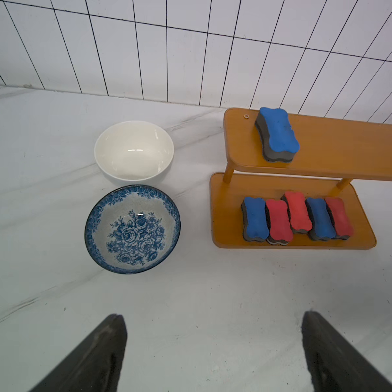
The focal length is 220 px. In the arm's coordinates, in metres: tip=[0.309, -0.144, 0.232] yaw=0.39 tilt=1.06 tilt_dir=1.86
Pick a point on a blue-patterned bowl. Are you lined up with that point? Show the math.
Blue-patterned bowl: pixel (133, 228)
Where the gripper would land, going straight down: (175, 341)
Gap right in the image: about -0.074 m
Gap up in the image: about 0.134 m
Image right, in the arm's axes = (cos(yaw), sin(yaw)) = (cos(0.39), sin(0.39)) = (0.925, 0.380)
Image up, in the arm's axes = (-sin(yaw), cos(yaw)) = (-0.380, 0.925)
Move = gap right * image right + gap up * image up = -0.074 * (0.925, 0.380) + 0.134 * (-0.380, 0.925) = (-0.119, 0.096) m
Goal = tip + move = (0.309, -0.144) + (-0.119, 0.096) = (0.190, -0.048) m
Length of the move = sqrt((-0.119)^2 + 0.096^2) = 0.153 m
Lined up (within 0.02 m)? 0.153 >= 0.02, so no
